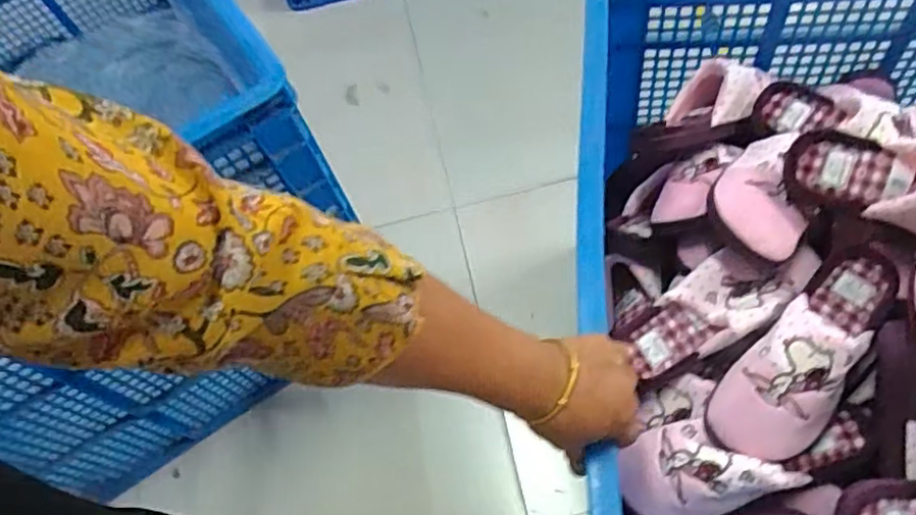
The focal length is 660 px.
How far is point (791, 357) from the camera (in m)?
0.590
